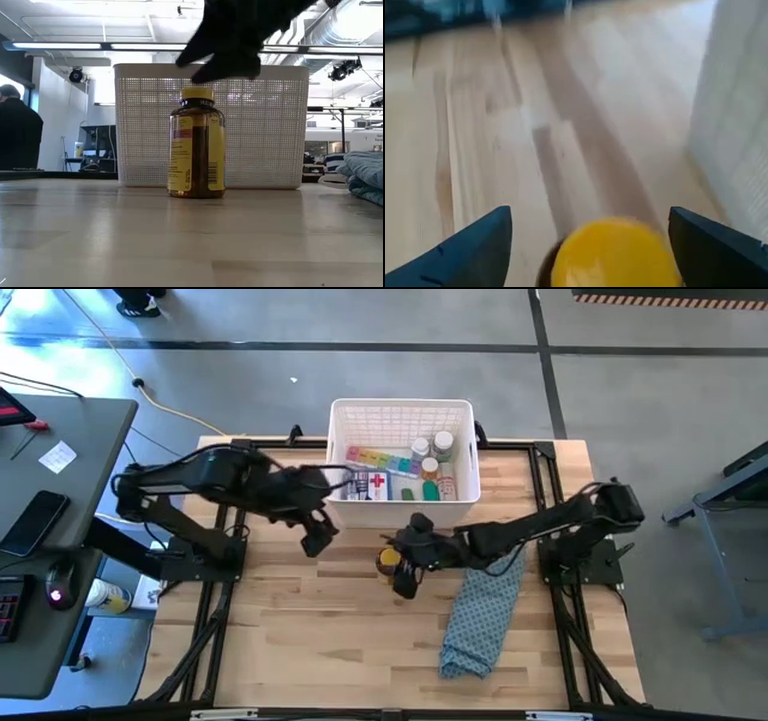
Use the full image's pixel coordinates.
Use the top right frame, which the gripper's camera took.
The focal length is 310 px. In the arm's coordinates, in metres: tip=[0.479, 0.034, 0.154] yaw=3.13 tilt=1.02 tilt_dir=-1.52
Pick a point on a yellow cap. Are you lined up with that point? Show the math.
Yellow cap: pixel (616, 273)
Going straight down, the gripper lands at: (597, 238)
Error right in the image ≈ 0.006 m
Error up in the image ≈ -0.013 m
Image right, in the arm's axes = (cos(yaw), sin(yaw)) = (cos(3.13), sin(3.13)) = (-1.000, 0.012)
Image up, in the arm's axes = (-sin(yaw), cos(yaw)) = (-0.012, -1.000)
Move = error right · image right + error up · image up = 0.006 · (-1.000, 0.012) + (-0.013) · (-0.012, -1.000) = (-0.006, 0.013) m
Goal = tip + move = (0.479, 0.034) + (-0.006, 0.013) = (0.473, 0.047) m
Distance to move = √((-0.006)² + 0.013²) = 0.014 m
Lined up (within 0.02 m)? 0.014 < 0.02, so yes
